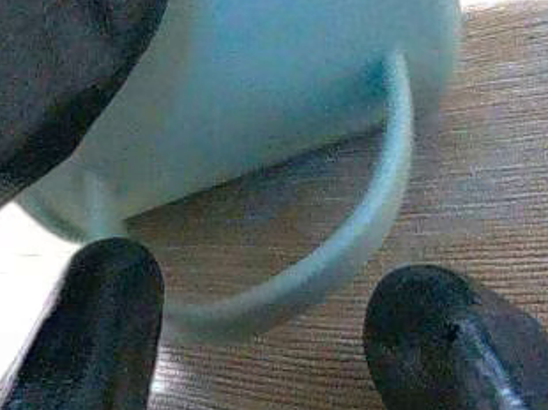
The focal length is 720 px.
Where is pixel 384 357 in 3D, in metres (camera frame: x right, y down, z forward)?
(0.015, 0.021, 0.100)

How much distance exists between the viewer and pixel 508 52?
0.478ft

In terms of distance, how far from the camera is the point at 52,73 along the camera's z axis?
8.6 centimetres

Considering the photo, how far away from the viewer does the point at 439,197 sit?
0.123 m

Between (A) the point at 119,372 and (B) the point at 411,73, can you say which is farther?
(B) the point at 411,73

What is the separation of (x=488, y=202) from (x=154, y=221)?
0.070 metres

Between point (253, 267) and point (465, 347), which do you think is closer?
point (465, 347)

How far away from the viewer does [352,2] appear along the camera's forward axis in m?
0.112

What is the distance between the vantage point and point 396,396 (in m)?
0.097

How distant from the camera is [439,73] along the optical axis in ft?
0.421

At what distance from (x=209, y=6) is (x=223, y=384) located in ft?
0.189

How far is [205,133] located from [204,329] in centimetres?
3.2

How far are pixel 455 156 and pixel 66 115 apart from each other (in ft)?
0.224

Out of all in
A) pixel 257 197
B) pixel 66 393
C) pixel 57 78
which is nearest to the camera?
pixel 66 393

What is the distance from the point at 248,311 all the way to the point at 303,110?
3.5 cm

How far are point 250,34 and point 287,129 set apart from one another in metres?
0.020

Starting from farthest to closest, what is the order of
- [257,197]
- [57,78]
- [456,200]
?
[257,197] > [456,200] > [57,78]

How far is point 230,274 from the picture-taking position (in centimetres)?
12.9

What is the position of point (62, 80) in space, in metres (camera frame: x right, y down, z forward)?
(-0.027, -0.016, 0.089)

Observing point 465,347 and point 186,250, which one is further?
point 186,250

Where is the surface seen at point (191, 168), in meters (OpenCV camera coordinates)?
(-0.015, -0.007, 0.131)

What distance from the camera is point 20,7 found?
8.4cm

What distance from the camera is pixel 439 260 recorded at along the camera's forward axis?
11.3 cm
